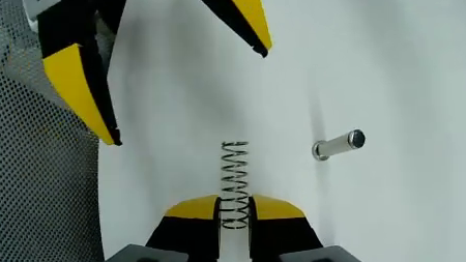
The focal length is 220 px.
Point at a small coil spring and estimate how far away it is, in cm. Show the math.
Location: (233, 167)
Edge pixels: (222, 185), (248, 185)
Span in pixels = 248 - 222 = 26 px
Physical span: about 2.0 cm
Depth = focal length * physical span / span in pixels = 220 * 2.0 / 26 = 16.9 cm
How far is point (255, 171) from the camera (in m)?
0.162
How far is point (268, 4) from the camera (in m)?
0.217
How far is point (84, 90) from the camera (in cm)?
8.2
